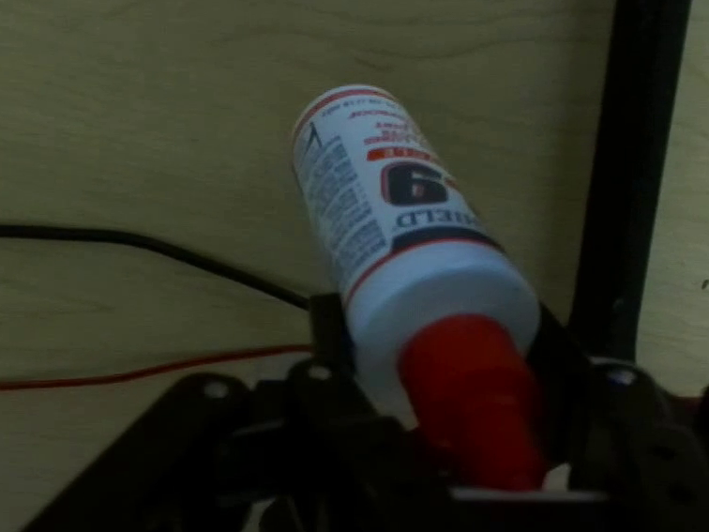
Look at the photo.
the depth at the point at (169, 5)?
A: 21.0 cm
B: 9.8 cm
A
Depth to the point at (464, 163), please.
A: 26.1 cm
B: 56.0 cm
A
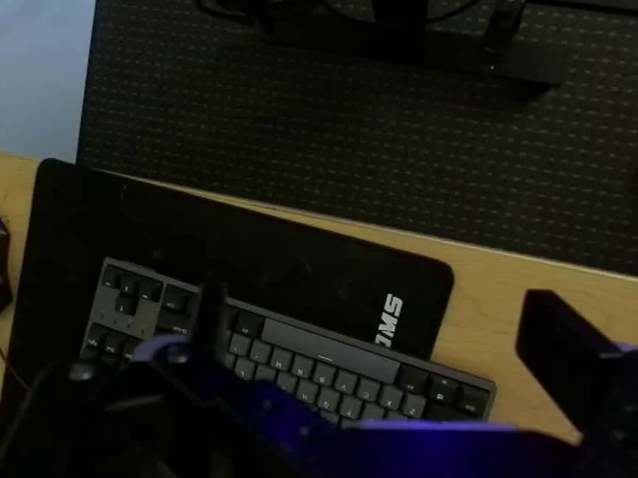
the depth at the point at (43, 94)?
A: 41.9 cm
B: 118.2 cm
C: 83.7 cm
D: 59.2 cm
B
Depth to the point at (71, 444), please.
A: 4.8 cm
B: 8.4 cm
B
